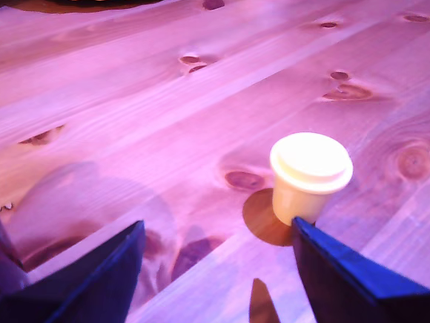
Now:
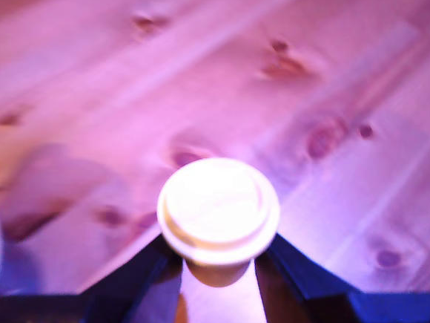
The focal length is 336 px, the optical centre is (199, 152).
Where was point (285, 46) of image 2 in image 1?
[345, 75]
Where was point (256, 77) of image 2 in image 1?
[318, 101]
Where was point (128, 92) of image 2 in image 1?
[173, 115]
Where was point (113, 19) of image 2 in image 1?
[158, 58]
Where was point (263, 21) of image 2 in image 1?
[316, 56]
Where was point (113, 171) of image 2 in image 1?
[152, 191]
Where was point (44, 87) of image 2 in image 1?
[82, 111]
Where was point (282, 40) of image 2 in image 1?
[341, 71]
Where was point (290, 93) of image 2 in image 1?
[363, 115]
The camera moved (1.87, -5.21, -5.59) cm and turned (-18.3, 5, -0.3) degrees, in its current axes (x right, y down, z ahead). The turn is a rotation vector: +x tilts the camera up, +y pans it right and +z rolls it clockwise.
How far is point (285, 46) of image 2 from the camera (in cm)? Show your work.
Match in image 1: (345, 75)
Lens distortion: small
Without the rotation = (345, 75) rotated by (18.3, -5, 0.3) degrees = (329, -45)
Disparity in y = -45 - 46 = -91 px
Pixels from centre = -45 - 152 = -197 px
Depth = (focal length * move down - pixels from centre * move ahead) / disparity = (336 * (-5.21) - (-197) * (-5.59)) / (-91) = (-1750.56 - 1101.23) / (-91) = -2851.79 / (-91) = 31.3 cm
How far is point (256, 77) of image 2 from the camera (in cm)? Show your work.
Match in image 1: (318, 101)
Lens distortion: small
Without the rotation = (318, 101) rotated by (18.3, -5, 0.3) degrees = (297, -15)
Disparity in y = -15 - 77 = -92 px
Pixels from centre = -15 - 152 = -167 px
Depth = (focal length * move down - pixels from centre * move ahead) / disparity = (336 * (-5.21) - (-167) * (-5.59)) / (-92) = (-1750.56 - 933.53) / (-92) = -2684.09 / (-92) = 29.2 cm
